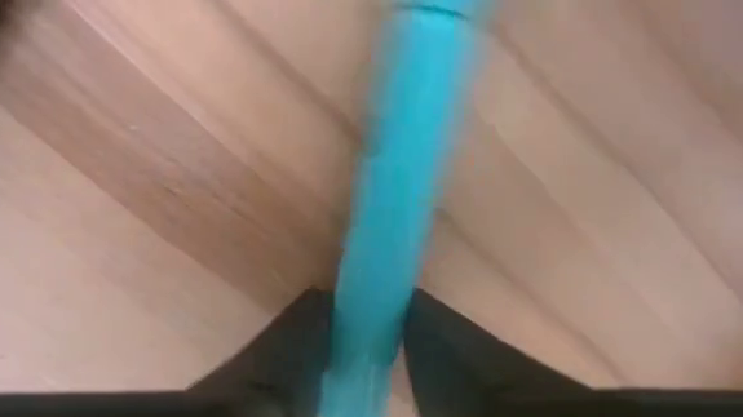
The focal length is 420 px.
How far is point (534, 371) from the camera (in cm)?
6.5
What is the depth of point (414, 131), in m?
0.084
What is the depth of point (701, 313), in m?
0.115
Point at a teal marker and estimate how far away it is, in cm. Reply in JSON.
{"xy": [428, 66], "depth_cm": 8.1}
